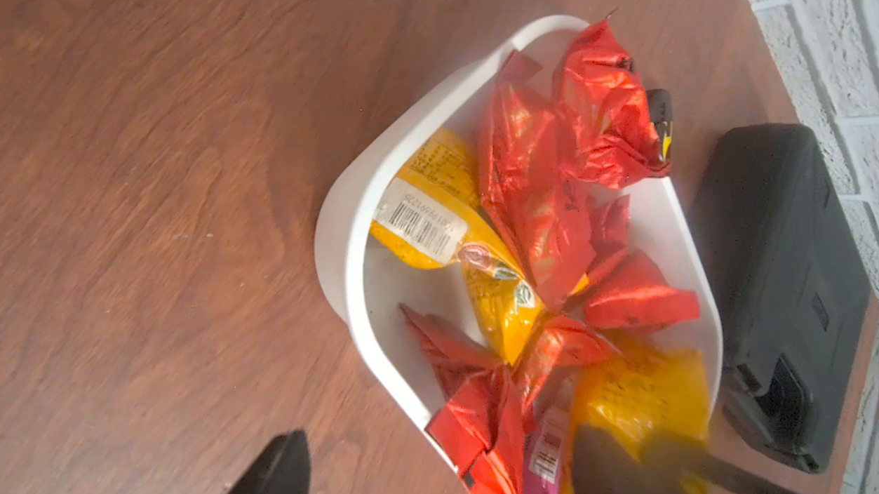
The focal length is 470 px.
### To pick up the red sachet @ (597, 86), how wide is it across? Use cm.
3.5 cm

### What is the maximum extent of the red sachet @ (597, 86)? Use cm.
6.0 cm

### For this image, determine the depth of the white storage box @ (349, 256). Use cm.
14.5 cm

